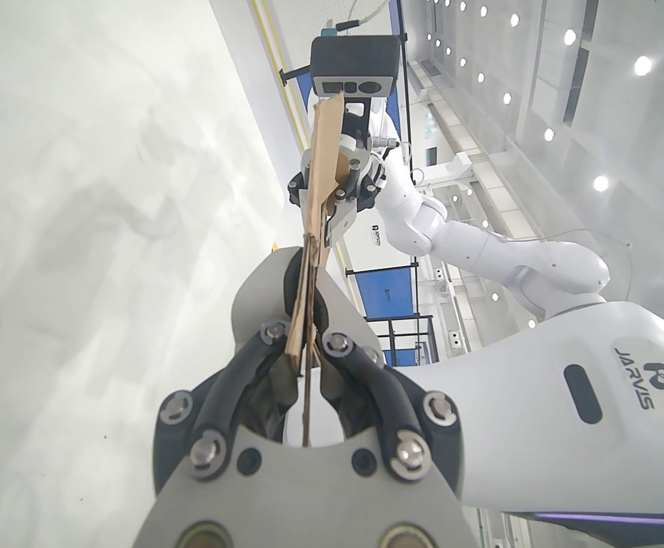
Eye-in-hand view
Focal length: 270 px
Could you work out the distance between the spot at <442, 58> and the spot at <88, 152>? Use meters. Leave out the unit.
7.751
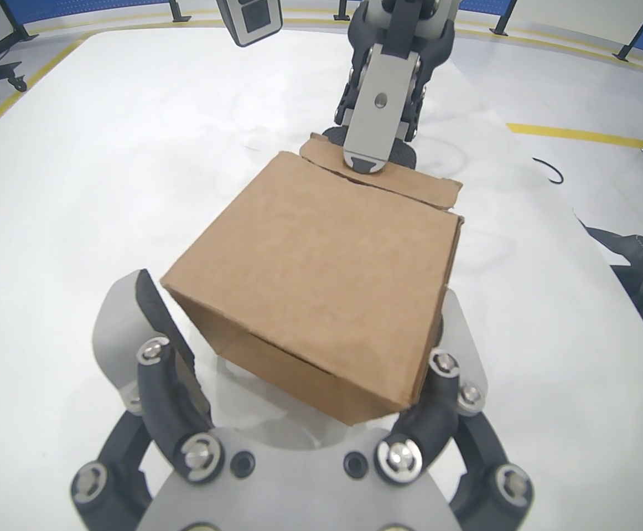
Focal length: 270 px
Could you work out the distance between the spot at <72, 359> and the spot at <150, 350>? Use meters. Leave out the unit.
0.111
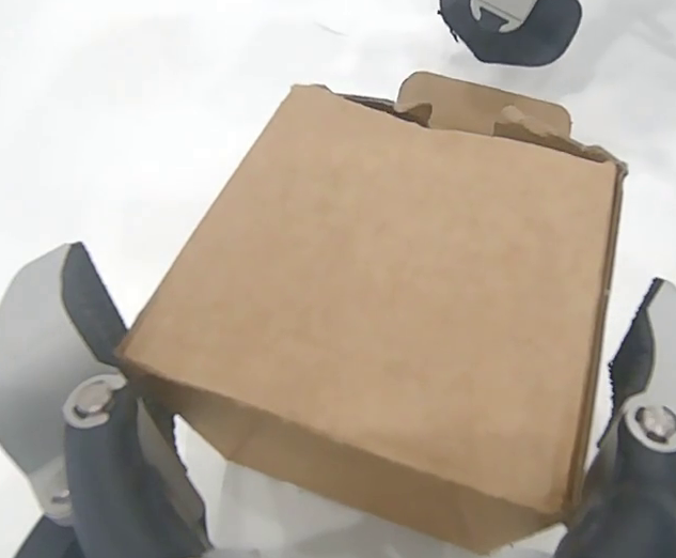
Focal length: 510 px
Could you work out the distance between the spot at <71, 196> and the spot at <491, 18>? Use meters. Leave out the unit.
0.189
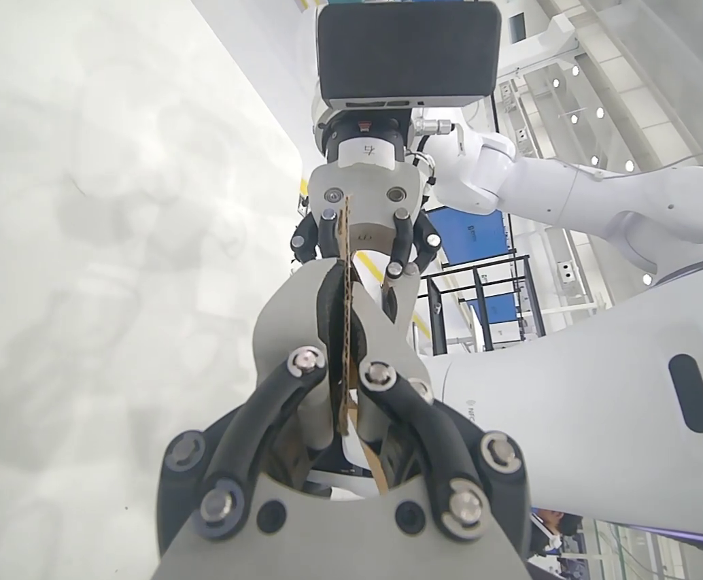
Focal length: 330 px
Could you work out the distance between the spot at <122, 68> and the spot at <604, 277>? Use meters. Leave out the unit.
5.638
